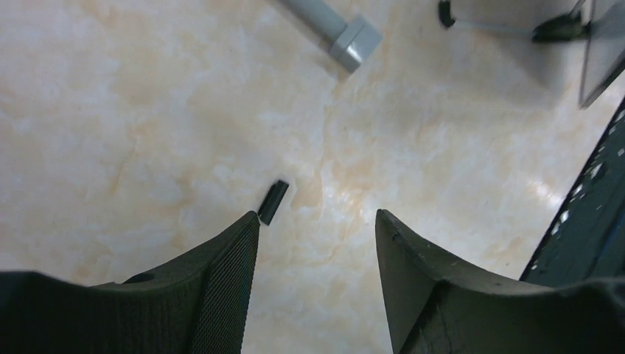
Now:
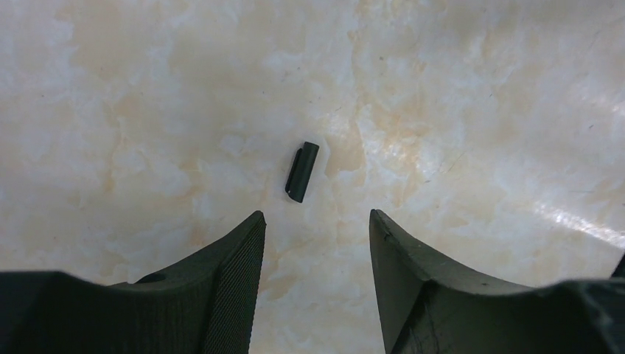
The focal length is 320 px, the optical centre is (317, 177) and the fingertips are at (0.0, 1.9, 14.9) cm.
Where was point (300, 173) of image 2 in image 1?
[271, 202]
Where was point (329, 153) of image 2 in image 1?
[295, 191]
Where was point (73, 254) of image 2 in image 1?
[66, 239]
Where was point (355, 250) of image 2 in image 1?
[304, 271]
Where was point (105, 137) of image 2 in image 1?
[122, 149]
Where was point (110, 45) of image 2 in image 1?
[144, 81]
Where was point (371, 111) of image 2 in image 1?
[332, 165]
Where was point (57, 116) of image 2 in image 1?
[86, 126]
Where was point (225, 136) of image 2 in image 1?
[218, 164]
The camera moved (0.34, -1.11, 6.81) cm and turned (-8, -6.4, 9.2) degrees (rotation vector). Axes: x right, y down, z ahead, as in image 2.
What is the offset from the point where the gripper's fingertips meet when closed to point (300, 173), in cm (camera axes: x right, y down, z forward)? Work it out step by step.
Match in image 1: (271, 202)
Lens distortion: small, but the parallax is too slight for a reliable depth
Depth ≈ 22.6 cm
Right of the camera = (x − centre x) × depth ÷ focal length = (300 − 317) × 22.6 ÷ 320 = -1.2 cm
Down from the camera = (y − centre y) × depth ÷ focal length = (173 − 177) × 22.6 ÷ 320 = -0.3 cm
From the fingertips = (right, down, depth) − fingertips = (-1.2, -0.3, 22.6) − (0.0, 1.9, 14.9) = (-1.2, -2.2, 7.7) cm
Between the fingers? no
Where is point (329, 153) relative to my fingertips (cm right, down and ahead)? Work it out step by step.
Match in image 1: (295, 191)
Lens distortion: small
With the camera's turn undone = (295, 191) rotated by (8, 6.4, -9.2) degrees = (330, 147)
Shift in y = 147 − 153 = -6 px, too small to triangulate
Depth ≈ 22.8 cm
Right of the camera = (x − centre x) × depth ÷ focal length = (329 − 317) × 22.8 ÷ 320 = 0.9 cm
Down from the camera = (y − centre y) × depth ÷ focal length = (153 − 177) × 22.8 ÷ 320 = -1.7 cm
From the fingertips = (right, down, depth) − fingertips = (0.9, -1.7, 22.8) − (0.0, 1.9, 14.9) = (0.9, -3.6, 7.9) cm
Between the fingers? no
